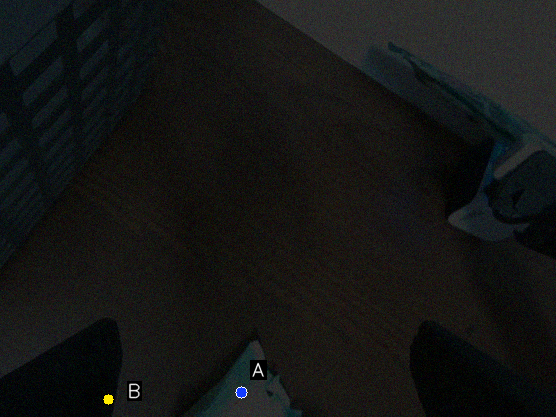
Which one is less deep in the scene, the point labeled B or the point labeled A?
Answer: The point labeled B, I think.
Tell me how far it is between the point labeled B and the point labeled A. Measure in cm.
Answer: Just about 25.7 centimeters.
